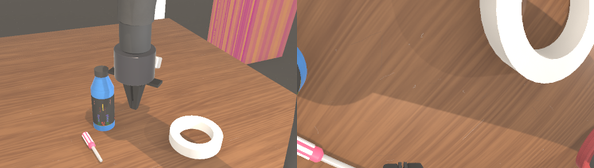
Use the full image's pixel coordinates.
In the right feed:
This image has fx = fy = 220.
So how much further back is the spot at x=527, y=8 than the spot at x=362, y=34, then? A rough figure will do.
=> about 3 centimeters
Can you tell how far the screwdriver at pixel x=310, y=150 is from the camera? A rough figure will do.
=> about 15 centimeters
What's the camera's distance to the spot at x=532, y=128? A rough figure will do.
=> about 23 centimeters
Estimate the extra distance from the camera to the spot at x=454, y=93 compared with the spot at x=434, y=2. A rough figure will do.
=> about 3 centimeters
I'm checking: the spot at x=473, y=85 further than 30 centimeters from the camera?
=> no
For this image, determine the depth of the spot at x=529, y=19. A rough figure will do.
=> about 17 centimeters
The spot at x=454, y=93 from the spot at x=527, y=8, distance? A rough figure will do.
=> about 9 centimeters
